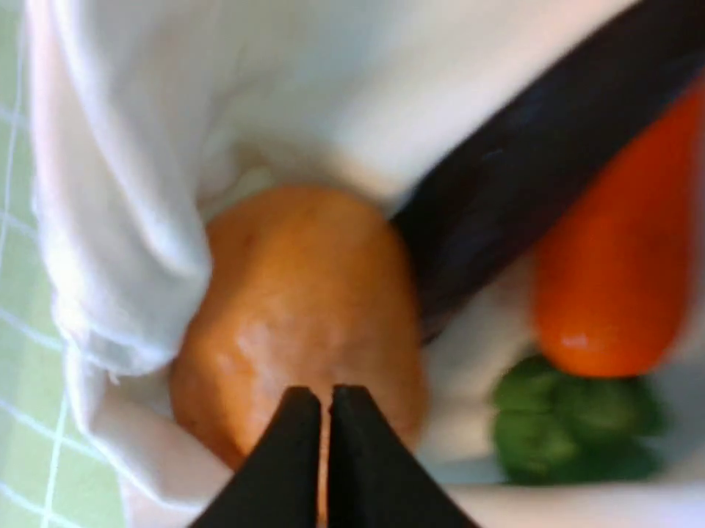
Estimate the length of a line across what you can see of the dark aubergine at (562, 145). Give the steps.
Real span ~ 2.7 cm
Opposite edges: (515, 96), (593, 178)
Span in the image = sqrt((593 - 515)**2 + (178 - 96)**2) = 113 px
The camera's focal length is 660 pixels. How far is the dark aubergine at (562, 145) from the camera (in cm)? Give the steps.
Depth = focal length * real span / span in the image = 660 * 2.7 / 113 = 15.8 cm
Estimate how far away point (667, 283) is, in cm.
16.3
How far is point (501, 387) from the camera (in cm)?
19.9
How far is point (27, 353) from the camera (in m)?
0.27
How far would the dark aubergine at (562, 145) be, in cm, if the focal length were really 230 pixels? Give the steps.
Depth = focal length * real span / span in the image = 230 * 2.7 / 113 = 5.5 cm
